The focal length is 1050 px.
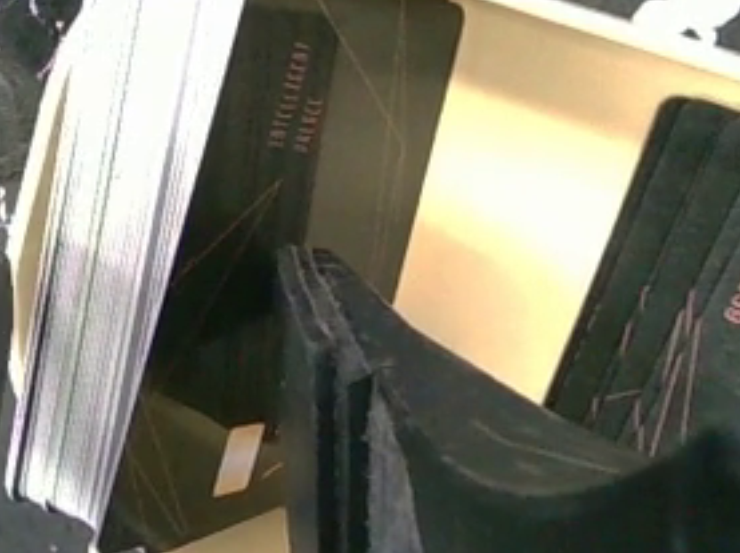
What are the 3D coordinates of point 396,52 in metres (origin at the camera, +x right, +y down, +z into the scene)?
(0.004, -0.034, 0.159)

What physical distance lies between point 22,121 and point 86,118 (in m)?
0.035

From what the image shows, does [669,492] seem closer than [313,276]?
Yes

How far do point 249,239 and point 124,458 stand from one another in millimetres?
35

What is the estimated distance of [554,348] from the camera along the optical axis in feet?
0.596

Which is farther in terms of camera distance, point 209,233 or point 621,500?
point 209,233

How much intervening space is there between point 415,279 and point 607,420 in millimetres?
38

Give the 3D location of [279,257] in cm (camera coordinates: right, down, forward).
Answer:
(-1.3, -0.3, 14.5)

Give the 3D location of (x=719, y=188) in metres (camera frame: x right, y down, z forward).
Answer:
(0.050, -0.013, 0.163)

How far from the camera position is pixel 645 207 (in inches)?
6.66

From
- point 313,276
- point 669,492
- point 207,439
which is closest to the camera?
point 669,492

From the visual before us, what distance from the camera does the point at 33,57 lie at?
21.3 centimetres

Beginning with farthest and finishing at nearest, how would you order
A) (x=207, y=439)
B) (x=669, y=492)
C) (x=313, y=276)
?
(x=207, y=439) → (x=313, y=276) → (x=669, y=492)

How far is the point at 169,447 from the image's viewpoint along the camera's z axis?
151 millimetres

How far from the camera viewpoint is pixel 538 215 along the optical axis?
17.8 cm

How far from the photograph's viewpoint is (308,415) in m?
0.095

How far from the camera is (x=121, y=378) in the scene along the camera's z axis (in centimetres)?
14.1

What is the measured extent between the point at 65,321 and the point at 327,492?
0.233ft

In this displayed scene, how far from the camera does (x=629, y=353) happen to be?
17.3 cm

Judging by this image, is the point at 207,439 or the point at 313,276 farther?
the point at 207,439

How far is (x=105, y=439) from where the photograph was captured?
0.145 meters
